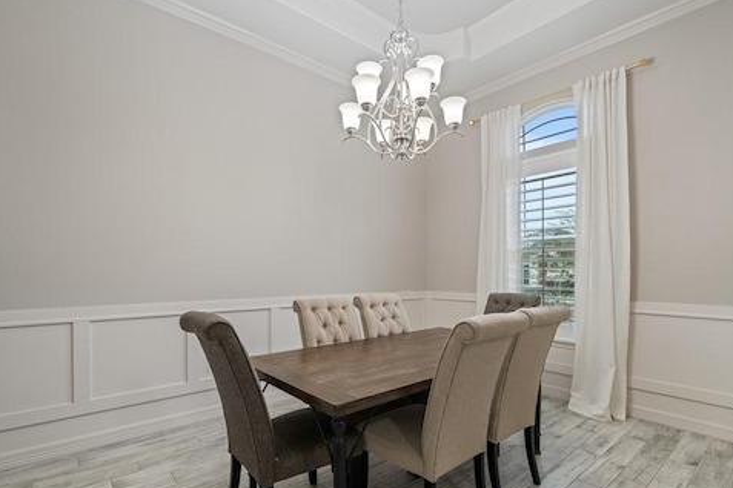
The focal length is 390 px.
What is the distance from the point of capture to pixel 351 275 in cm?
402

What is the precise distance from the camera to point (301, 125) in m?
3.77

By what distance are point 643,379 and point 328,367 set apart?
2585mm

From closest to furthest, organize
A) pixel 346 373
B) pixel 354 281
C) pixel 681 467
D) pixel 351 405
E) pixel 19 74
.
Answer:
pixel 351 405 → pixel 346 373 → pixel 681 467 → pixel 19 74 → pixel 354 281

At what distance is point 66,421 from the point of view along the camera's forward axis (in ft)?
8.29

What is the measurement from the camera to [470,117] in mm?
4338

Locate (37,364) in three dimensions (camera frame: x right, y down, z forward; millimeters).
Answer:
(-2036, 765, 2478)

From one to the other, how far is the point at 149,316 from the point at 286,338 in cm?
110

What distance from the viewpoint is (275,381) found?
1.71 meters

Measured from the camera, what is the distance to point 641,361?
9.40ft

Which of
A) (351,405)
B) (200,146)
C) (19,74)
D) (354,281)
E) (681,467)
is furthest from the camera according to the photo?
(354,281)

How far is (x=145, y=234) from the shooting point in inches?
114

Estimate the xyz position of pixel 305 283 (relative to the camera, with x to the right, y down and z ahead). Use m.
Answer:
(-0.57, 0.39, 3.68)

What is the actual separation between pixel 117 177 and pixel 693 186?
4.10 m

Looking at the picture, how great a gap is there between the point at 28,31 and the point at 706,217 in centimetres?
463

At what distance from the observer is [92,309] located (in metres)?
2.67

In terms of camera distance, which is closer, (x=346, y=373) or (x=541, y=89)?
(x=346, y=373)

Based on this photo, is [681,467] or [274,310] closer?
[681,467]

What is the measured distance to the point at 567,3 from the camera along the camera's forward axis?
9.91 feet

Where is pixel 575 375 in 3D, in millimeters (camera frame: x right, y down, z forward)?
(1784, 1127, 3118)

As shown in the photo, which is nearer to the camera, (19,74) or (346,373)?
(346,373)

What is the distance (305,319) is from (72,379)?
1570 mm

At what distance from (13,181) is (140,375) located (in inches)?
56.7
